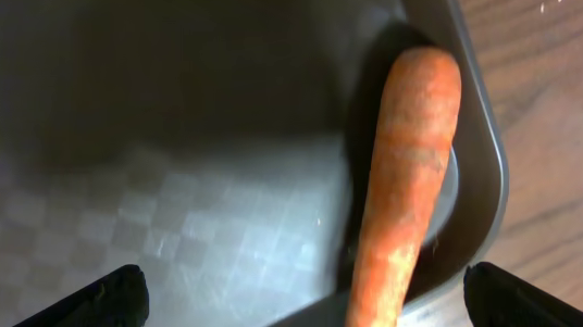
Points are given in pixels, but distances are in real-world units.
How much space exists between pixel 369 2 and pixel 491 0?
5.4 centimetres

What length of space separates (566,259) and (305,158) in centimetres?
14.8

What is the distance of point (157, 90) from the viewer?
13.3cm

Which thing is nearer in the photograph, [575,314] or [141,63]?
[575,314]

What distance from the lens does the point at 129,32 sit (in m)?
0.13

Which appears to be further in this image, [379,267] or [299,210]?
[299,210]

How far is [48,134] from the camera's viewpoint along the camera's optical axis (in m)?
0.13

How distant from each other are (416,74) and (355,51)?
0.03m

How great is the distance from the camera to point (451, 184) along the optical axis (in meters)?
0.15

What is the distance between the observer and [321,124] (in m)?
0.14

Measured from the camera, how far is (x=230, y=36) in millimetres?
132

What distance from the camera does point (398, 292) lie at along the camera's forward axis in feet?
0.42

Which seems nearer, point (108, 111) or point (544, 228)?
point (108, 111)

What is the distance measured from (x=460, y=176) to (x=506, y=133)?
31 mm

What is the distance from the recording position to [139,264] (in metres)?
0.14

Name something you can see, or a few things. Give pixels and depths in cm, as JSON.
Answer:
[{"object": "carrot", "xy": [410, 179], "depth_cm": 12.2}]

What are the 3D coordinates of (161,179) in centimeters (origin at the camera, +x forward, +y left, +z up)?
(13.9, 5.0, -0.6)

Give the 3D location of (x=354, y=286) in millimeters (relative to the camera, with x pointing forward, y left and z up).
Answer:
(135, -24, -47)
